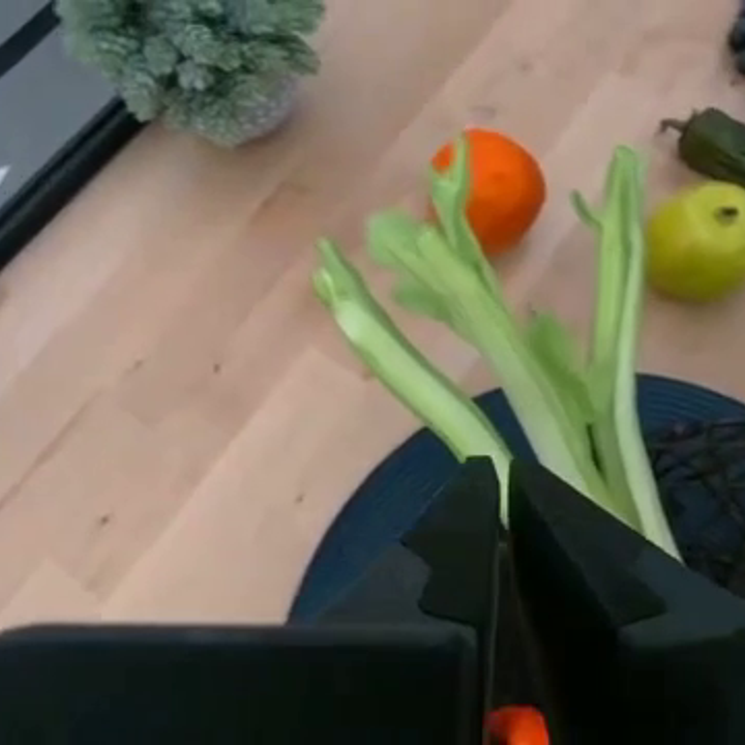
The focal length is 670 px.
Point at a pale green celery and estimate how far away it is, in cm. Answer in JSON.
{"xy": [398, 363], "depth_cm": 25.4}
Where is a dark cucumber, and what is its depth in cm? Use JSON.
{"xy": [725, 147], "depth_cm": 44.6}
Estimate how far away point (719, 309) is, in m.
0.441
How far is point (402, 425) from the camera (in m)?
0.418
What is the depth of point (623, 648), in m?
0.057
